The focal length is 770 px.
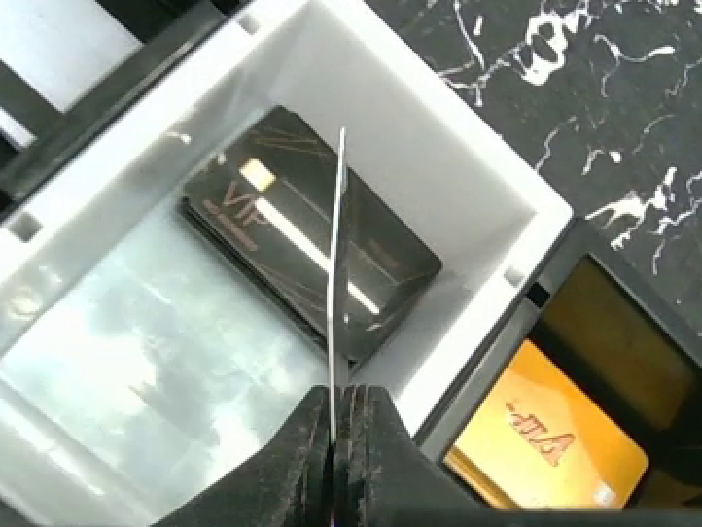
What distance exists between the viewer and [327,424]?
128mm

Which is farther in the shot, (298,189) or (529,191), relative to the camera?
(298,189)

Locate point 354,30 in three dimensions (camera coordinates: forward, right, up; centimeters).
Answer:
(24.3, 0.1, 7.2)

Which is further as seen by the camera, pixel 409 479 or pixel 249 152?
pixel 249 152

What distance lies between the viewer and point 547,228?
0.25 m

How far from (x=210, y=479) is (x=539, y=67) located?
240mm

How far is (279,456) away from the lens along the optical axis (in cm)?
10.1

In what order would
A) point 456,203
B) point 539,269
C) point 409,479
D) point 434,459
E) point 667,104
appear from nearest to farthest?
point 409,479 → point 434,459 → point 539,269 → point 456,203 → point 667,104

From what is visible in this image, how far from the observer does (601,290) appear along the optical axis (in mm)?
263

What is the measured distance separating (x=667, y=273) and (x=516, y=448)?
0.13 meters

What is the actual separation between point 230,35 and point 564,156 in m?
0.19

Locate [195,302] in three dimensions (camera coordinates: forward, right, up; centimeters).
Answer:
(28.3, -5.7, -1.5)

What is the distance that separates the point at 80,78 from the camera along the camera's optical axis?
0.28m

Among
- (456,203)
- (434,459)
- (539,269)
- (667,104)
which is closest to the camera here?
(434,459)

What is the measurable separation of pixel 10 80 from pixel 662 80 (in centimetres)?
30.4

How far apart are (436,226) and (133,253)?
111mm

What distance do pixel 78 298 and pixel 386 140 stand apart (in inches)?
4.74

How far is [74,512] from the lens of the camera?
22.0 cm

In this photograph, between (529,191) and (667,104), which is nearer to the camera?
(529,191)

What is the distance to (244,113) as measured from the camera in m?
0.28

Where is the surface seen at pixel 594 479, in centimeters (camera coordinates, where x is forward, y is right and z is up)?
(29.9, 9.8, -8.7)

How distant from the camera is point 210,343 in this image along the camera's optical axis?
0.925 feet

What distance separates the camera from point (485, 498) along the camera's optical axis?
290mm
